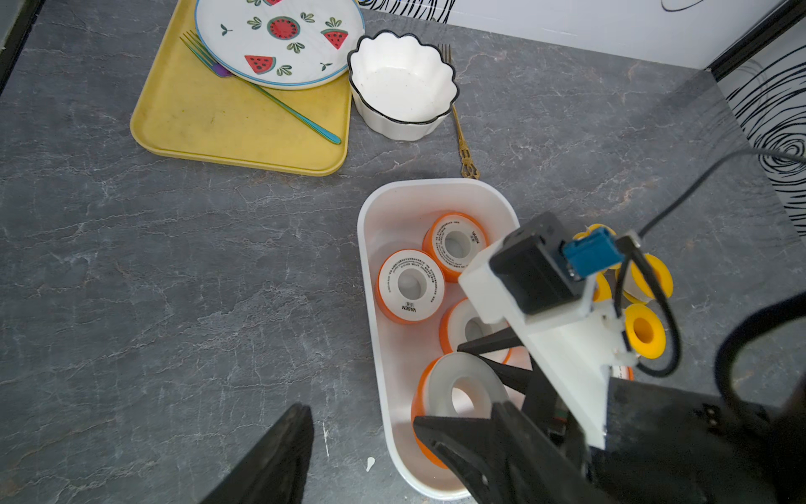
> If I want to set a napkin beside the orange-flanged sealing tape spool @ (454, 240) on the side facing the yellow spool @ (645, 328), which side of the orange-flanged sealing tape spool @ (454, 240) is that in the image, right or left?
1. left
2. right
2
> Would denying that the orange-flanged sealing tape spool @ (454, 240) is to the right of the yellow spool @ (645, 328) be a mistake?
1. yes
2. no
2
